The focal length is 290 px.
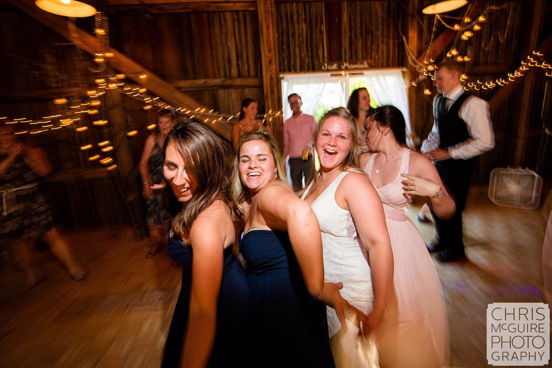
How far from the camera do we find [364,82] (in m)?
4.91

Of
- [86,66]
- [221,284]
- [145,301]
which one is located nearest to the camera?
[221,284]

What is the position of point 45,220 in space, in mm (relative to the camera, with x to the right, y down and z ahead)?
(-2366, 373, 2963)

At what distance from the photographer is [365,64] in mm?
4770

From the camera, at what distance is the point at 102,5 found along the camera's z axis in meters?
3.68

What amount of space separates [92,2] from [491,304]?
201 inches

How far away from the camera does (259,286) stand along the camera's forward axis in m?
1.25

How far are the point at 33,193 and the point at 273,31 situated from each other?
364cm

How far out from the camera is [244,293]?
1258mm

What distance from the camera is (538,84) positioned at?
17.6ft

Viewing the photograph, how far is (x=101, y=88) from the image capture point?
3.88 m

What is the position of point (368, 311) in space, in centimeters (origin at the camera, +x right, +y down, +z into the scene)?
(45, 62, 139)

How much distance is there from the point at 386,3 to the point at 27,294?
6162 mm

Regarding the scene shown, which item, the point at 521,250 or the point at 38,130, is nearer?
the point at 521,250

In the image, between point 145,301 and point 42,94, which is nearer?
point 145,301

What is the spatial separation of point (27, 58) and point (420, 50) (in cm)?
594

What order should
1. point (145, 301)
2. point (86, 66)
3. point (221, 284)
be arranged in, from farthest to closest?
point (86, 66)
point (145, 301)
point (221, 284)

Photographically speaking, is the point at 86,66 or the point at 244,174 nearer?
the point at 244,174

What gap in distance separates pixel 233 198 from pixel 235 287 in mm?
426

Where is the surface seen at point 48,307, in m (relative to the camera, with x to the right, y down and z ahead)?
(-2.16, 1.17, 2.74)

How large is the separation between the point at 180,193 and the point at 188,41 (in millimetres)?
3895

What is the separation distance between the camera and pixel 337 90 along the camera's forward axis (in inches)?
194

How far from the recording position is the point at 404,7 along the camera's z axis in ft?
15.1
